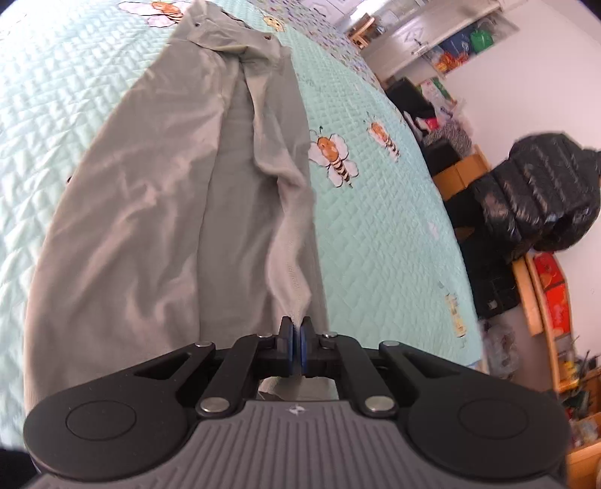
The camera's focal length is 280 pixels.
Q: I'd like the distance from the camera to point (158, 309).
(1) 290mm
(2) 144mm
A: 2
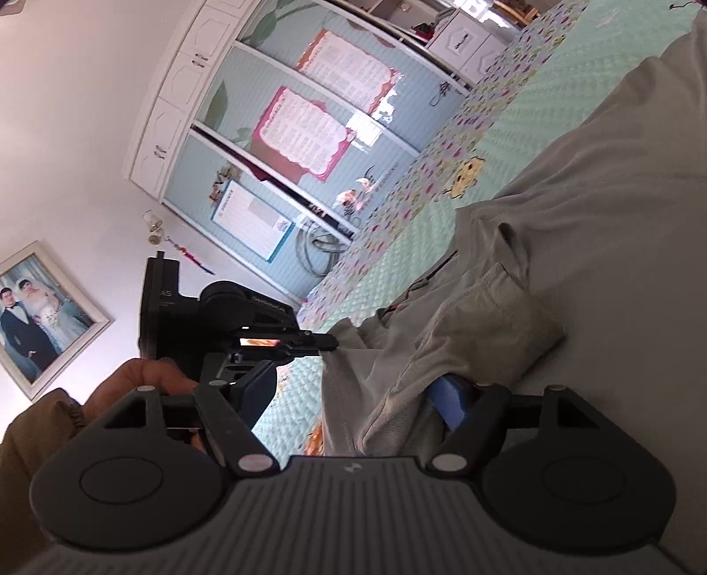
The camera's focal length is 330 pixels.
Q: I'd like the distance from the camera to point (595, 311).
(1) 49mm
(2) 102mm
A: 2
